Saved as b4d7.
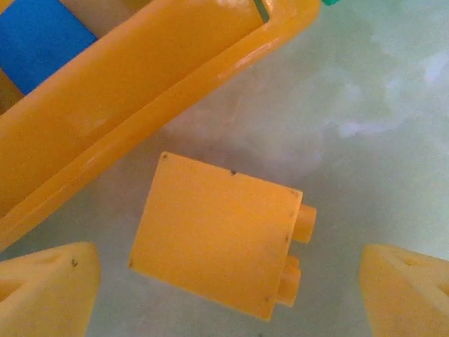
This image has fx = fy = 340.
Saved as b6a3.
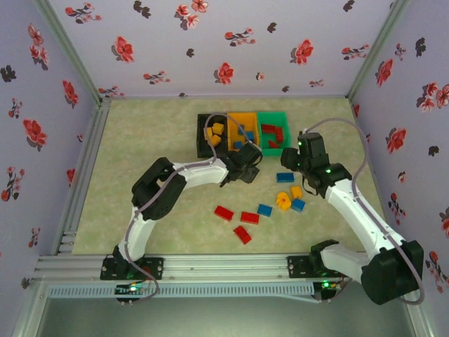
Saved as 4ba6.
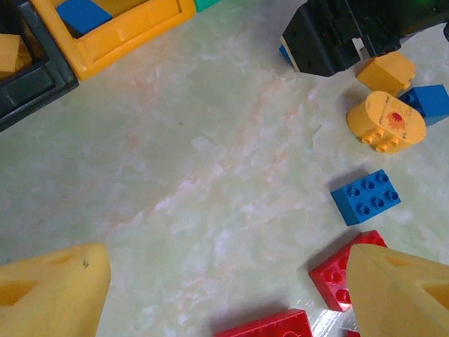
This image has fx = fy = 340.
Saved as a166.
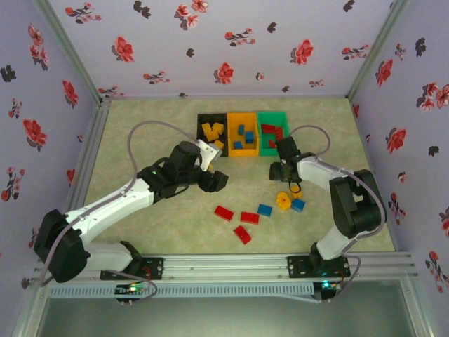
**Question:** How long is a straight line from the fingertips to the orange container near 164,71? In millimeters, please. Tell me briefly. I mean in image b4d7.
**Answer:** approx 49 millimetres

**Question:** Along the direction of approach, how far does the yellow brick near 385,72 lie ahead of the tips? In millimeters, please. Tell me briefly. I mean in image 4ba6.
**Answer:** 253 millimetres.

